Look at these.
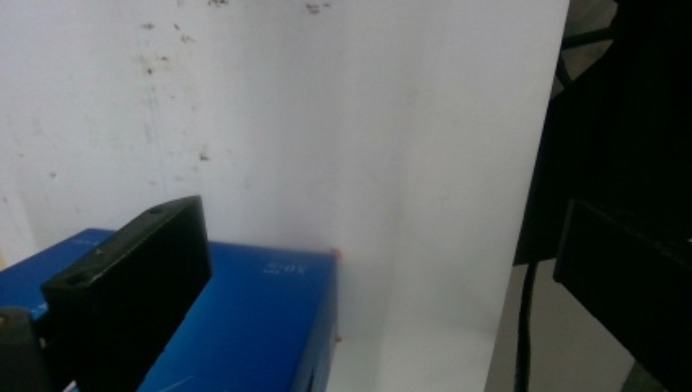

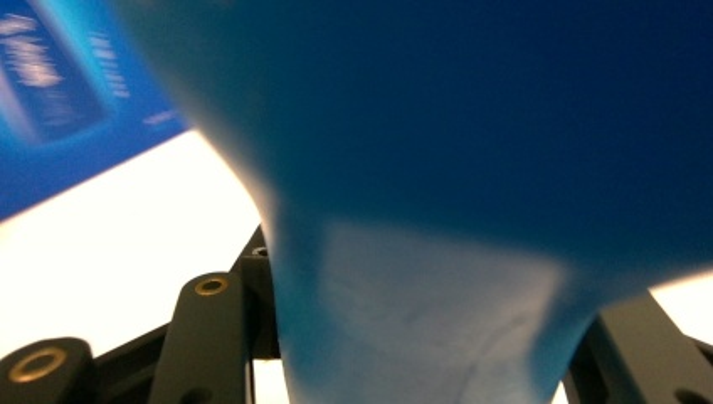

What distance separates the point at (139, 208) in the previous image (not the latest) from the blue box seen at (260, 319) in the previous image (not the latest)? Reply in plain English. A straight line from the point at (139, 208) in the previous image (not the latest) to the blue box seen at (260, 319) in the previous image (not the latest) would be 176 millimeters long.
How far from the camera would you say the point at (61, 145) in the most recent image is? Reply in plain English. The point at (61, 145) in the most recent image is at a depth of 305 millimeters.
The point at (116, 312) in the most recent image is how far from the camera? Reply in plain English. As far as I can tell, the point at (116, 312) in the most recent image is 228 millimeters from the camera.
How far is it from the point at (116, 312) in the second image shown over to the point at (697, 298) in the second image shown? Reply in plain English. The point at (116, 312) in the second image shown and the point at (697, 298) in the second image shown sit about 368 millimeters from each other.
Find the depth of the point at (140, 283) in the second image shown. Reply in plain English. The distance between the lens and the point at (140, 283) in the second image shown is 245 millimeters.
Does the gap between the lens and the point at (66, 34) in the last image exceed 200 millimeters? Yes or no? Yes.
